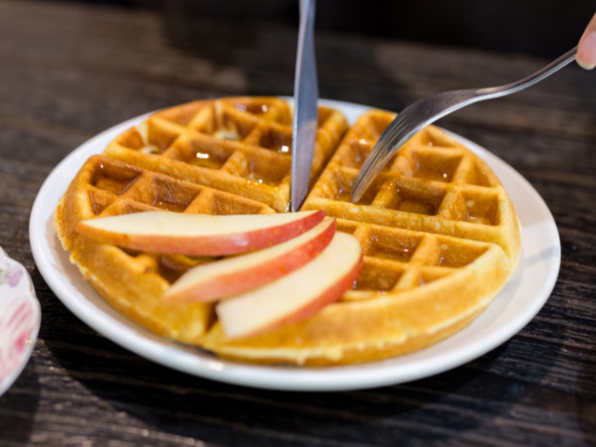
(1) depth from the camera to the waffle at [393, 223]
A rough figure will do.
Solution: Its depth is about 36cm.
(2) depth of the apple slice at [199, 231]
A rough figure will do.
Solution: Its depth is about 32cm.
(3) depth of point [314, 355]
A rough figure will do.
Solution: Its depth is about 30cm.
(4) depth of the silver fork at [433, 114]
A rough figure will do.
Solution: Its depth is about 37cm.
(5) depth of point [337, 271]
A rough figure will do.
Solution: Its depth is about 31cm.
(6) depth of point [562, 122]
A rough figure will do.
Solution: Its depth is about 51cm.
